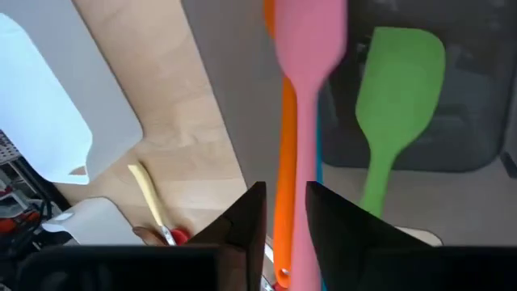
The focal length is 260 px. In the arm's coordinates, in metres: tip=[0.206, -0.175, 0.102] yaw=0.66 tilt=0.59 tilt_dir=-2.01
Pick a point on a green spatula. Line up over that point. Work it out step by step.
Green spatula: pixel (396, 90)
Spot straight below the gripper: (351, 97)
Gap right in the picture ≈ 0.027 m
Gap up in the picture ≈ 0.025 m
Picture right, in the arm's axes = (cos(yaw), sin(yaw)) = (cos(0.66), sin(0.66)) = (0.790, 0.613)
Picture up, in the arm's axes = (-sin(yaw), cos(yaw)) = (-0.613, 0.790)
Move = gap right * picture right + gap up * picture up = 0.027 * (0.790, 0.613) + 0.025 * (-0.613, 0.790) = (0.006, 0.036) m
Target = tip + move = (0.206, -0.175) + (0.006, 0.036) = (0.212, -0.139) m
Length of the move = sqrt(0.006^2 + 0.036^2) = 0.036 m
Lined up before the move (within 0.02 m)? 0.036 >= 0.02, so no
